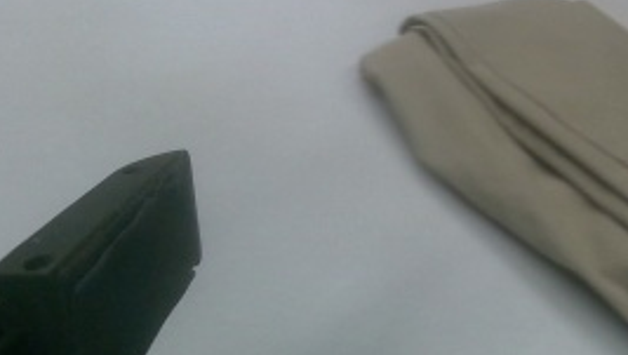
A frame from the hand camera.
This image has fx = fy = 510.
deeper object, the surface at 24,104 vs the surface at 144,250 ... surface at 24,104
the surface at 177,142 observed depth (cm) ... 22.0
dist the surface at 405,205 to the surface at 177,142 (cm) ... 9.8
more distant of the surface at 593,106 / the surface at 405,205 ... surface at 593,106
